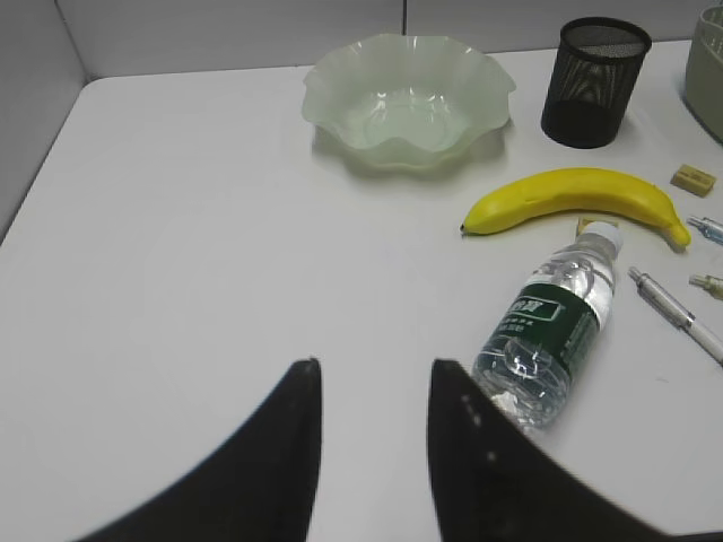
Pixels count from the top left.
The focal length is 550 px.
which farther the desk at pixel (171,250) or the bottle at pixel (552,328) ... desk
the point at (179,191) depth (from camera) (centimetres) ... 55.1
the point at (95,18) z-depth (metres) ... 0.652
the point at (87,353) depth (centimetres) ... 42.4
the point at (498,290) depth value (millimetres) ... 452
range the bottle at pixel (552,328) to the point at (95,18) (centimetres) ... 61.2
